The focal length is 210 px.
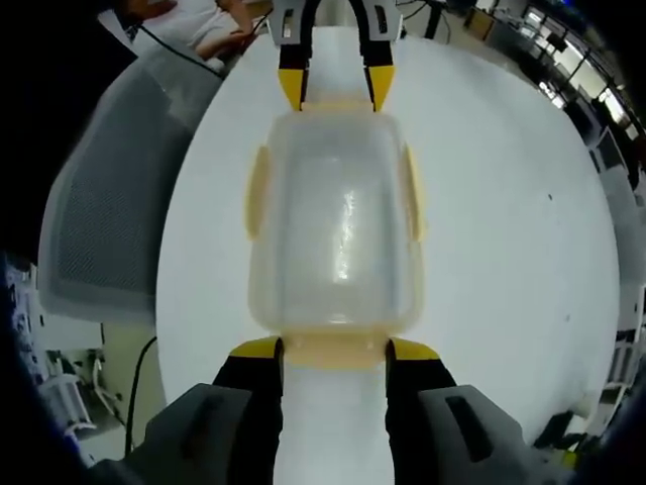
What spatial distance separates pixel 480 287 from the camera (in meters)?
0.19

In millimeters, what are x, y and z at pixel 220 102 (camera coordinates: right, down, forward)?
(-181, -234, 257)

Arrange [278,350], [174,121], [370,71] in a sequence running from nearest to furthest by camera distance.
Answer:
[278,350] → [370,71] → [174,121]

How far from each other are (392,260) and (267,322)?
5.10 inches

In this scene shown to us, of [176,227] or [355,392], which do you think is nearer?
[355,392]

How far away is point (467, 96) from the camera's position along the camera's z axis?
256 mm

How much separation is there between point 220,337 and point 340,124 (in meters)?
0.27

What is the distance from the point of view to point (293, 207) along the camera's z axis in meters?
0.19

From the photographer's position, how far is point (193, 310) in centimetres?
18.7

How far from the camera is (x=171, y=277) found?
7.68 inches

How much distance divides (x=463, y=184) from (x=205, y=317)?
0.33 m

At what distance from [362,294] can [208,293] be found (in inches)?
6.07

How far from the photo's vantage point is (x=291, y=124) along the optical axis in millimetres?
230

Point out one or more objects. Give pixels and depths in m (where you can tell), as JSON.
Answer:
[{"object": "clear plastic food container", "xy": [338, 221]}, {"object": "grey mesh chair", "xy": [110, 201]}, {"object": "person", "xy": [202, 20]}, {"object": "white table", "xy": [505, 232], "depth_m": 0.198}]

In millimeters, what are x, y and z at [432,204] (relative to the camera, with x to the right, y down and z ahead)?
(107, -44, 207)

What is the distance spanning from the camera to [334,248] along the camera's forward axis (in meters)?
0.18

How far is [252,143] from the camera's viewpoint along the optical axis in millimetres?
230

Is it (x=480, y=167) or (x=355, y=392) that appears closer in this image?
(x=355, y=392)
